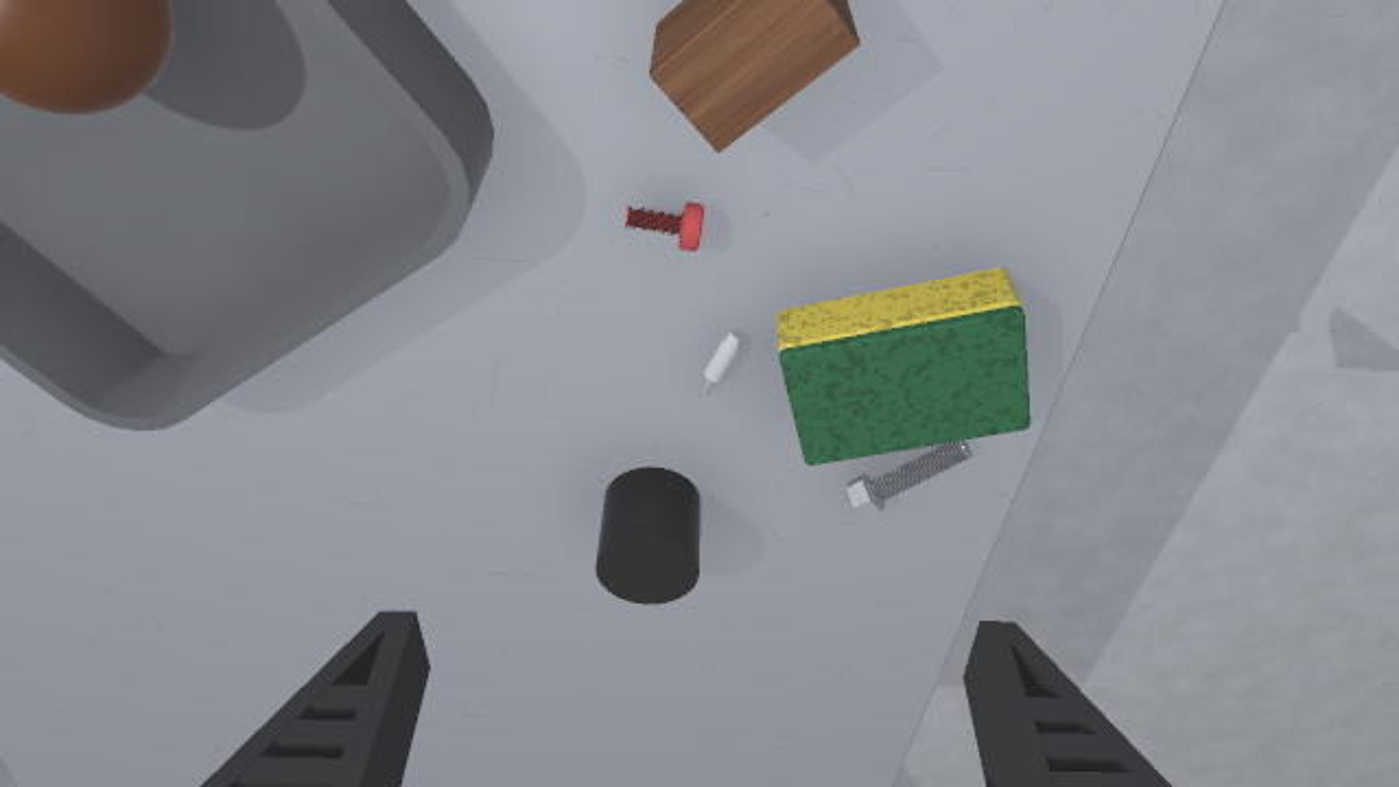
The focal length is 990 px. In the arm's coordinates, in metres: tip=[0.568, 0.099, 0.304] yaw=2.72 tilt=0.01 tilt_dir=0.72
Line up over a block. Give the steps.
Block: at (746, 57)
Going straight down, the gripper lands at: (710, 58)
Offset right in the picture: about 0.011 m
Offset up in the picture: about 0.000 m
Picture right, in the arm's axes = (cos(yaw), sin(yaw)) = (cos(2.72), sin(2.72)) = (-0.912, 0.409)
Picture up, in the arm's axes = (-sin(yaw), cos(yaw)) = (-0.409, -0.912)
Move = offset right * picture right + offset up * picture up = 0.011 * (-0.912, 0.409) + 0.000 * (-0.409, -0.912) = (-0.010, 0.004) m
New position = tip + move = (0.568, 0.099) + (-0.010, 0.004) = (0.558, 0.103) m
Distance to move = sqrt((-0.010)^2 + 0.004^2) = 0.011 m
Lined up before moving (within 0.02 m)? 0.011 < 0.02, so yes
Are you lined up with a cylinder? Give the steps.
Cylinder: at (650, 536)
Going straight down, the gripper lands at: (710, 58)
Offset right in the picture: about -0.022 m
Offset up in the picture: about -0.226 m
Picture right, in the arm's axes = (cos(yaw), sin(yaw)) = (cos(2.72), sin(2.72)) = (-0.912, 0.409)
Picture up, in the arm's axes = (-sin(yaw), cos(yaw)) = (-0.409, -0.912)
Move = offset right * picture right + offset up * picture up = -0.022 * (-0.912, 0.409) + (-0.226) * (-0.409, -0.912) = (0.112, 0.197) m
New position = tip + move = (0.568, 0.099) + (0.112, 0.197) = (0.680, 0.296) m
Distance to move = sqrt(0.112^2 + 0.197^2) = 0.227 m
Lined up (within 0.02 m)? 0.227 >= 0.02, so no
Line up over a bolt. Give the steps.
Bolt: at (672, 224)
Going straight down, the gripper lands at: (710, 58)
Offset right in the picture: about -0.014 m
Offset up in the picture: about -0.081 m
Picture right, in the arm's axes = (cos(yaw), sin(yaw)) = (cos(2.72), sin(2.72)) = (-0.912, 0.409)
Picture up, in the arm's axes = (-sin(yaw), cos(yaw)) = (-0.409, -0.912)
Move = offset right * picture right + offset up * picture up = -0.014 * (-0.912, 0.409) + (-0.081) * (-0.409, -0.912) = (0.046, 0.068) m
New position = tip + move = (0.568, 0.099) + (0.046, 0.068) = (0.614, 0.167) m
Distance to move = sqrt(0.046^2 + 0.068^2) = 0.082 m
Lined up before moving (within 0.02 m)? 0.082 >= 0.02, so no
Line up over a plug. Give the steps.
Plug: at (722, 361)
Going straight down, the gripper lands at: (710, 58)
Offset right in the picture: about 0.009 m
Offset up in the picture: about -0.152 m
Picture right, in the arm's axes = (cos(yaw), sin(yaw)) = (cos(2.72), sin(2.72)) = (-0.912, 0.409)
Picture up, in the arm's axes = (-sin(yaw), cos(yaw)) = (-0.409, -0.912)
Move = offset right * picture right + offset up * picture up = 0.009 * (-0.912, 0.409) + (-0.152) * (-0.409, -0.912) = (0.054, 0.142) m
New position = tip + move = (0.568, 0.099) + (0.054, 0.142) = (0.622, 0.241) m
Distance to move = sqrt(0.054^2 + 0.142^2) = 0.152 m
Lined up before moving (within 0.02 m)? 0.152 >= 0.02, so no
